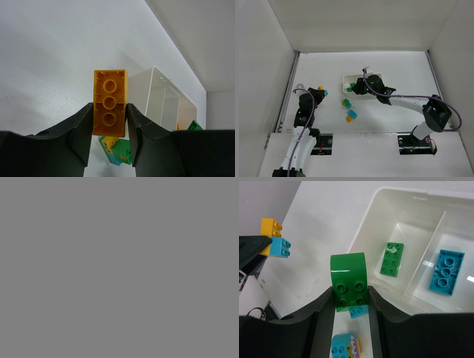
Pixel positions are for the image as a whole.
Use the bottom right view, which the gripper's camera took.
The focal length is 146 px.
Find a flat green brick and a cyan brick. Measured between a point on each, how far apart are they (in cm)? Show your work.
Flat green brick: pixel (392, 259), depth ≈ 27.2 cm
Cyan brick: pixel (280, 247), depth ≈ 24.6 cm
Gap across the image ≈ 19.7 cm
Depth gap = 27.2 - 24.6 = 2.6 cm
Distance = √(gap across the image² + depth gap²) = √(19.7² + 2.6²) = 19.9 cm
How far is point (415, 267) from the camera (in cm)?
25.8
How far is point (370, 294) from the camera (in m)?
0.118
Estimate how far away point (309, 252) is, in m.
0.413
